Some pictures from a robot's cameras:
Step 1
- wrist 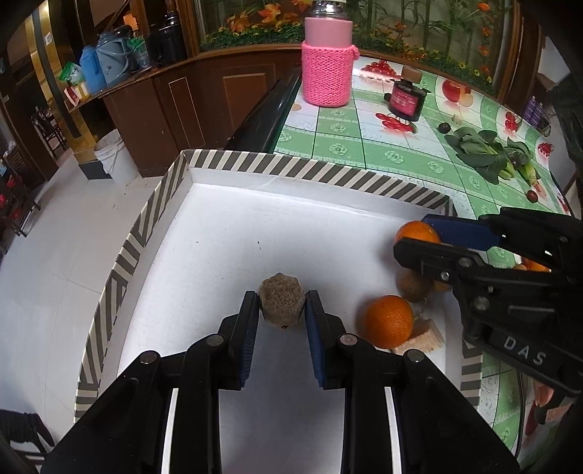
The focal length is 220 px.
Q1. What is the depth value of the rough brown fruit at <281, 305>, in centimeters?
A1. 10.6 cm.

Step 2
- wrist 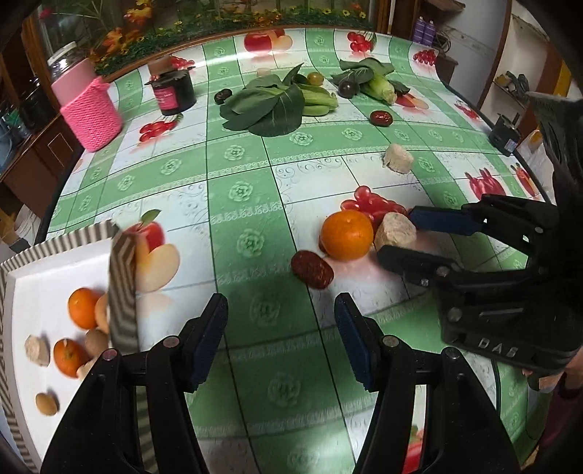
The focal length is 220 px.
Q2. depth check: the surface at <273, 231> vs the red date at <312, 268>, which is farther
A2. The surface at <273, 231>.

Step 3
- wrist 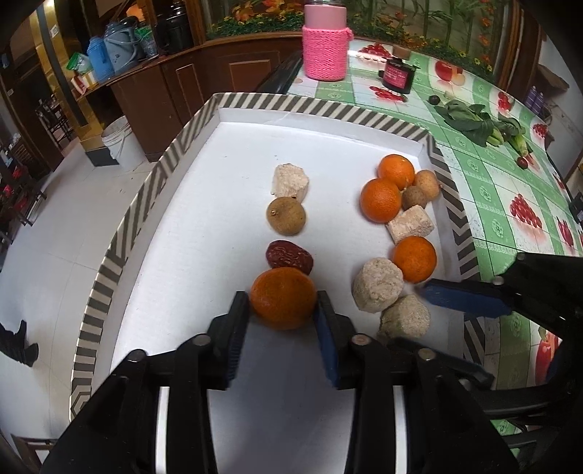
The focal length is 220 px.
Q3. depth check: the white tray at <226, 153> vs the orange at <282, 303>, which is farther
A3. The white tray.

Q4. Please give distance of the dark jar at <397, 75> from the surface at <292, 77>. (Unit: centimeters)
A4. 18.6 cm.

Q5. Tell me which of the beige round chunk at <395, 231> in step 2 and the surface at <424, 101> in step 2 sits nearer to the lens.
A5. The beige round chunk at <395, 231> in step 2.

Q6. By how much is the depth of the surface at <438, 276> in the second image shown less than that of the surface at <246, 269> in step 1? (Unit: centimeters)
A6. 5.6 cm.

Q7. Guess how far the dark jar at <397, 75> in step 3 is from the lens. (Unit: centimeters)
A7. 27.1 cm.

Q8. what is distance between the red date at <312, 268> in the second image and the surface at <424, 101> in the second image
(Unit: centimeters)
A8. 38.1 cm.

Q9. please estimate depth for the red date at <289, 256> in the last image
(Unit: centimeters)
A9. 12.4 cm.

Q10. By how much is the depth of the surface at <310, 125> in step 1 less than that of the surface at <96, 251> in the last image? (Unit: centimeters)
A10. 77.8 cm.

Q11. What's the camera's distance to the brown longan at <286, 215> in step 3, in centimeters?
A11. 13.2 cm.

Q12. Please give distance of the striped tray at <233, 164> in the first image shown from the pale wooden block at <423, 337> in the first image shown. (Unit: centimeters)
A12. 17.6 cm.

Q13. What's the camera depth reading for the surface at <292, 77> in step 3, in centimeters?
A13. 31.4 cm.

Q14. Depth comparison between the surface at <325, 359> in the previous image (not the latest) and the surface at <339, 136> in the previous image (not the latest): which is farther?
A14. The surface at <339, 136> in the previous image (not the latest).

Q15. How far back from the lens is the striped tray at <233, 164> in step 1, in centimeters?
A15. 16.3 cm.

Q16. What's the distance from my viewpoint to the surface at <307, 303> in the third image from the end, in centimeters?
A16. 11.1 cm.

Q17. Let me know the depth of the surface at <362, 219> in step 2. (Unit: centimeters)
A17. 13.2 cm.

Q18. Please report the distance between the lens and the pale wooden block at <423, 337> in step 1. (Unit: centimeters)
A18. 10.3 cm.

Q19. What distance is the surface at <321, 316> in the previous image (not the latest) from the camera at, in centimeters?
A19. 13.3 cm.

